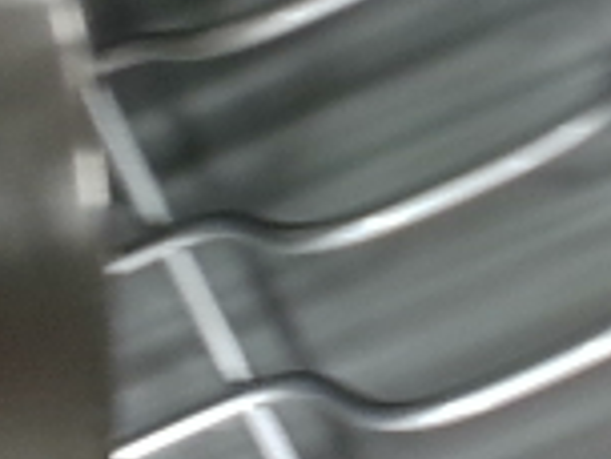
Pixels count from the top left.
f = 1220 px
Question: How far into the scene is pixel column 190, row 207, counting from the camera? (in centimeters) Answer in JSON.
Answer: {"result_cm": 21.5}

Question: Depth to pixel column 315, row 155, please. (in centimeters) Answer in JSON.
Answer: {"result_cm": 21.3}

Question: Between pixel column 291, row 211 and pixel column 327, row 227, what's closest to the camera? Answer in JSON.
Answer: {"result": "pixel column 327, row 227"}

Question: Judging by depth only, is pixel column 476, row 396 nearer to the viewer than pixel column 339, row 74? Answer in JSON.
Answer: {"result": true}

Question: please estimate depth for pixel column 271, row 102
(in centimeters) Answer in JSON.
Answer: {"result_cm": 20.9}

